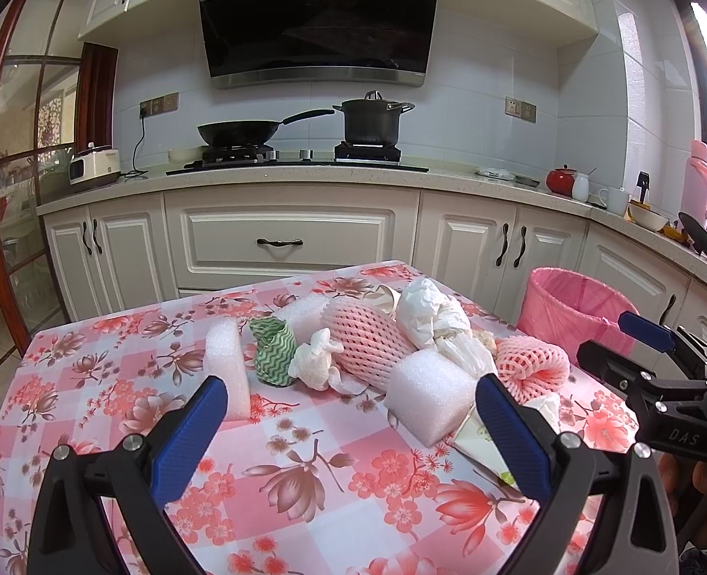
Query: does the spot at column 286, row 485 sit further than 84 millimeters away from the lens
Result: yes
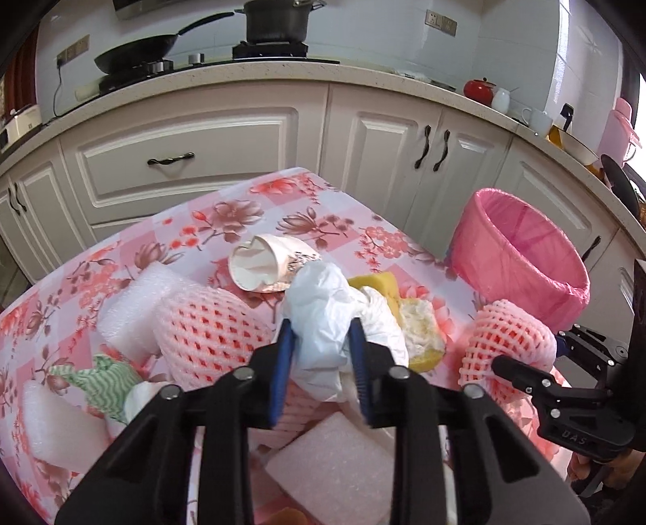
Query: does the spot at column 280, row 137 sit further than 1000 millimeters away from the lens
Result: no
